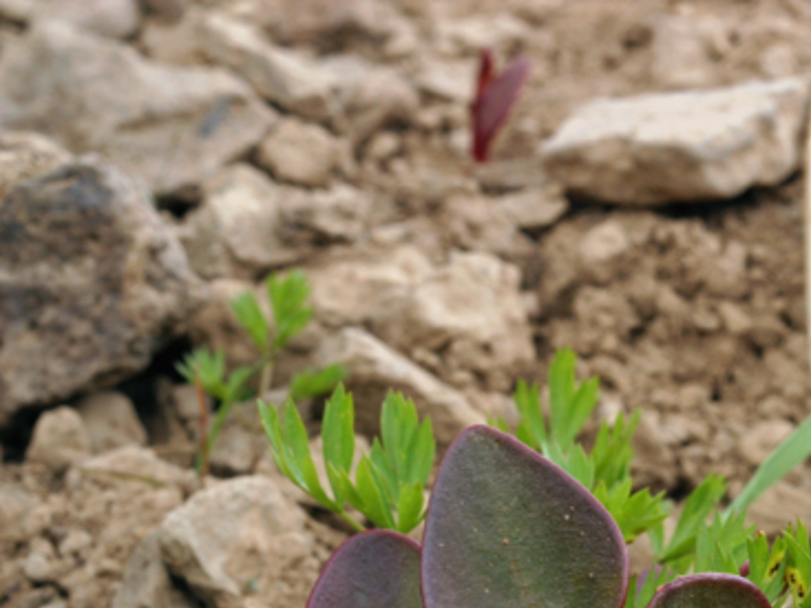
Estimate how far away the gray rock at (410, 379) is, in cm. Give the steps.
Edge pixels: (315, 350), (451, 440)
Actual size ≈ 2.8 cm
Size in pixels = √((451 - 315)² + (440 - 350)²) = 163 px
Focal length ≈ 3790 px
Depth = focal length · actual size / size in pixels = 3790 · 2.8 / 163 = 65.1 cm
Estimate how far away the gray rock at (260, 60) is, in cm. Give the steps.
Edge pixels: (198, 26), (339, 110)
Actual size ≈ 3.3 cm
Size in pixels = √((339 - 198)² + (110 - 26)²) = 164 px
Depth = focal length · actual size / size in pixels = 3790 · 3.3 / 164 = 76.3 cm
